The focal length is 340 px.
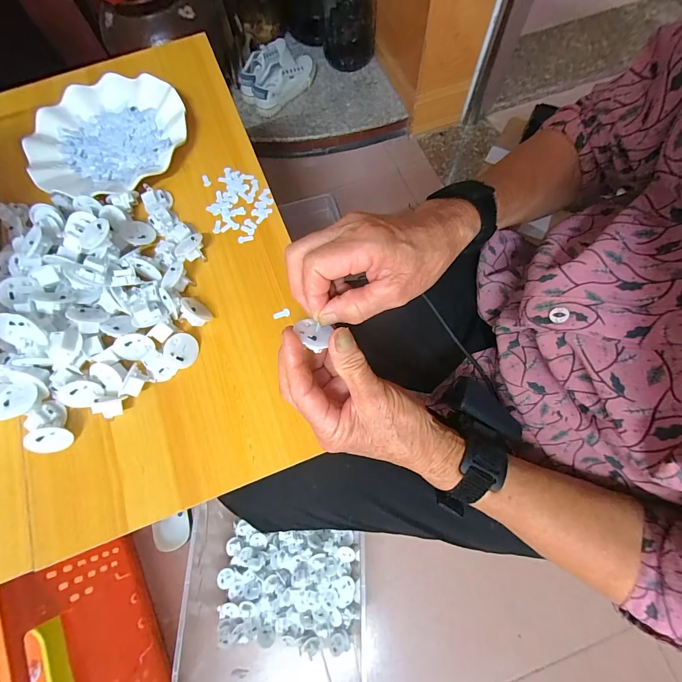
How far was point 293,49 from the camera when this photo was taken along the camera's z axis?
3.793 ft

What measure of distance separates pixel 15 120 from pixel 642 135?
0.694 m

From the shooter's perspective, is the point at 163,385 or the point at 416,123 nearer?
the point at 163,385

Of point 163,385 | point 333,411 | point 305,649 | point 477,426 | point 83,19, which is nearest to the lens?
point 333,411

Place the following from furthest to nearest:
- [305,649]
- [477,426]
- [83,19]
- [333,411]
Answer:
[83,19] → [305,649] → [477,426] → [333,411]

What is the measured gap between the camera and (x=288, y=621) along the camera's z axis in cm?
63.1

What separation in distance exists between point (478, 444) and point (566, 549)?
9.6 cm

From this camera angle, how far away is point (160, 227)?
37.2 cm

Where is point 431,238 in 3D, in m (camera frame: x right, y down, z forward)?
(0.063, -0.071, 0.237)

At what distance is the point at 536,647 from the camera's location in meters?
0.656

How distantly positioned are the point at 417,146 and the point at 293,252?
1042 mm

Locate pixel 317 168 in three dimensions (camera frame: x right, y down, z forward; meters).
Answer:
(-0.074, -0.542, 1.068)

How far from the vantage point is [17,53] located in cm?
83.1

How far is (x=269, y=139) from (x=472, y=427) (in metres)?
1.060

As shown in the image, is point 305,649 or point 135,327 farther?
point 305,649

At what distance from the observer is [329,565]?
0.645 m

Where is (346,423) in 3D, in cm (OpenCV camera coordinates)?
(0.4, 6.0, 24.9)

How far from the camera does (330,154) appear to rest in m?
1.075

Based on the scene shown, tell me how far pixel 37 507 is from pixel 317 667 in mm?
560

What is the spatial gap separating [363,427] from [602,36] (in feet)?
5.119

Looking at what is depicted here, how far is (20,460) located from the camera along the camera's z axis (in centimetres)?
31.1

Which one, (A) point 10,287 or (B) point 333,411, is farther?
(A) point 10,287

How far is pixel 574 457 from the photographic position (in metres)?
0.301
